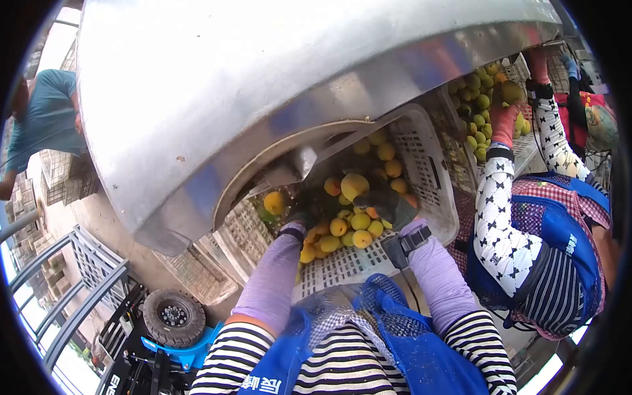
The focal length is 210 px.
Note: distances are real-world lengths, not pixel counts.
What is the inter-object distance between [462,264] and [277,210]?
22.65 inches

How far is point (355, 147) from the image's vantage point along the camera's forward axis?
23.96 inches

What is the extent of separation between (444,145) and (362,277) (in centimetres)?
43.1

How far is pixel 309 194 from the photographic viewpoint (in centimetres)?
66.7

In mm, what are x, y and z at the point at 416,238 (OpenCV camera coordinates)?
(191, 78, 353)

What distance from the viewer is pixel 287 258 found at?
0.388m

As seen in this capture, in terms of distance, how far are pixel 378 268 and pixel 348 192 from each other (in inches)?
9.23

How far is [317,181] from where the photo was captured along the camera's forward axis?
2.201 feet

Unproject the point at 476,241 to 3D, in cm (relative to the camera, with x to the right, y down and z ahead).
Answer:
(32.2, 8.9, 31.3)

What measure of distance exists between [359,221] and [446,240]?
0.264 meters

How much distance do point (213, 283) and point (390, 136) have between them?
4.561 feet

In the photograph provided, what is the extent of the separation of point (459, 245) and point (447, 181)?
0.205 m

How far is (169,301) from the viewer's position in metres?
1.524

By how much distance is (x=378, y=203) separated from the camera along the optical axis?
0.358 meters

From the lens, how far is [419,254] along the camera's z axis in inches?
13.77

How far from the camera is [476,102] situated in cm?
56.3

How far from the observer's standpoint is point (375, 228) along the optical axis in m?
0.604

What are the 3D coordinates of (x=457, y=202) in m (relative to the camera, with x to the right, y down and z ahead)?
(0.466, 0.017, 0.559)
